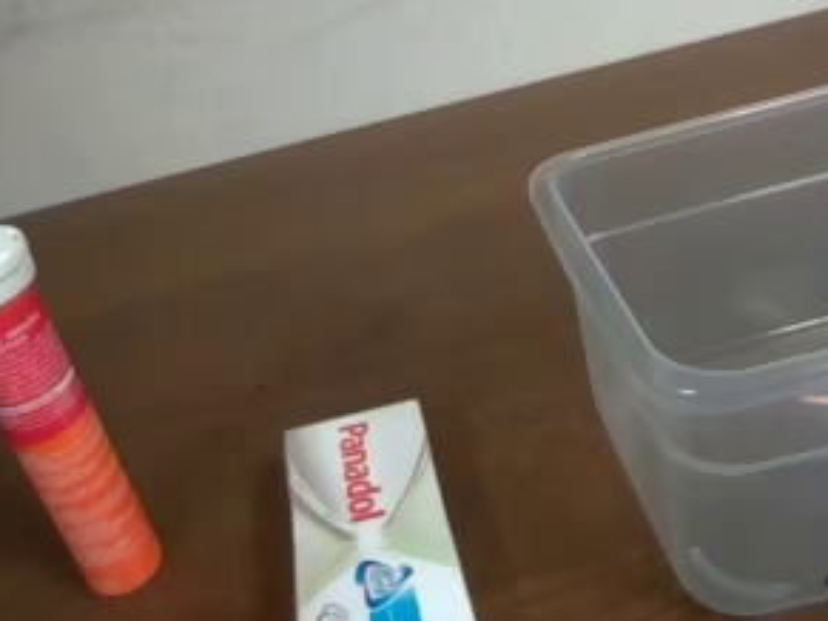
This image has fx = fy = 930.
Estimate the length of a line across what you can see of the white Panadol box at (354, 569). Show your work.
Real span ~ 4.9 cm
Opposite edges: (298, 573), (457, 563)
Span in the image = sqrt((457 - 298)**2 + (573 - 563)**2) = 159 px
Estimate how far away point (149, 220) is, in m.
0.574
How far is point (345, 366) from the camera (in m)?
0.407
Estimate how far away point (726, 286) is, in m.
0.346
